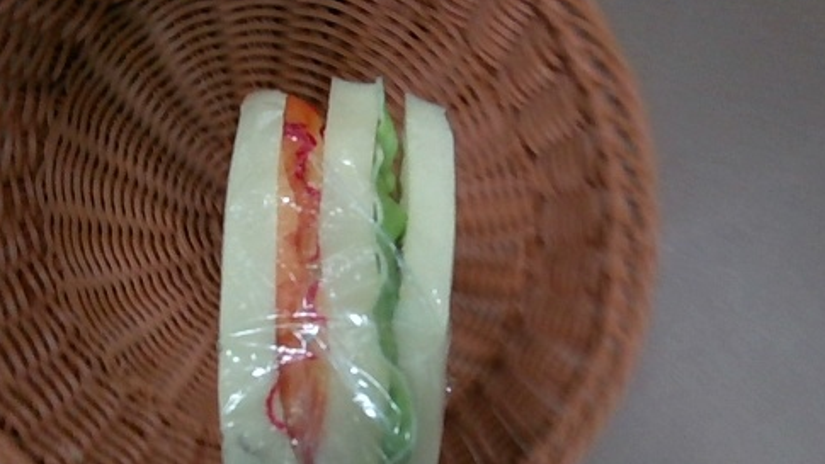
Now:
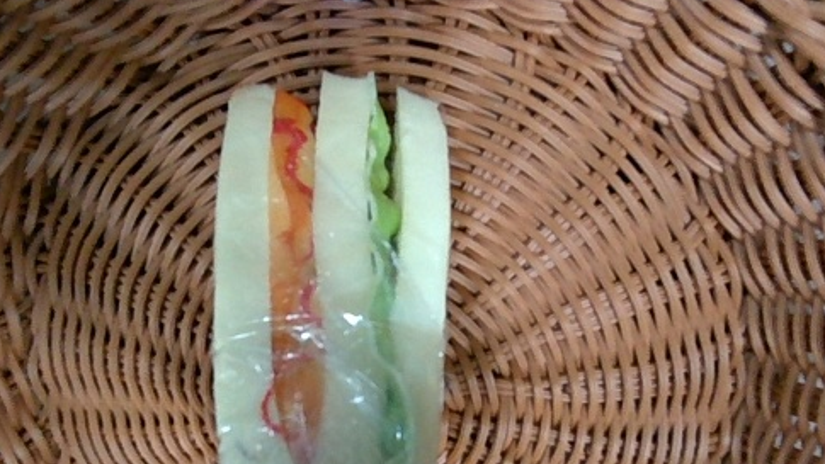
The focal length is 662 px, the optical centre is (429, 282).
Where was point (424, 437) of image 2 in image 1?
moved
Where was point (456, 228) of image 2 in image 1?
hidden
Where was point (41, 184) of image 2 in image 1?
[70, 45]
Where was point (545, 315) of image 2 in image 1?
hidden
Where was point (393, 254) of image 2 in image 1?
moved
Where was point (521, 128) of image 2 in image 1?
[401, 56]
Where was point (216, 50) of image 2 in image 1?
out of view
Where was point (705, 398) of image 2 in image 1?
[505, 266]
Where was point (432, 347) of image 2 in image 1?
moved
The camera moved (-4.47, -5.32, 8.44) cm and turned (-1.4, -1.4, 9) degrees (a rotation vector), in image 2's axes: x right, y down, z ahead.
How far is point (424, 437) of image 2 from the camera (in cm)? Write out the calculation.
In image 1: it moved, so can't triangulate
Depth ~ 12.1 cm
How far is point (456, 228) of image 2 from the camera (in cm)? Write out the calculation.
In image 1: hidden, so can't triangulate
Depth ~ 18.9 cm
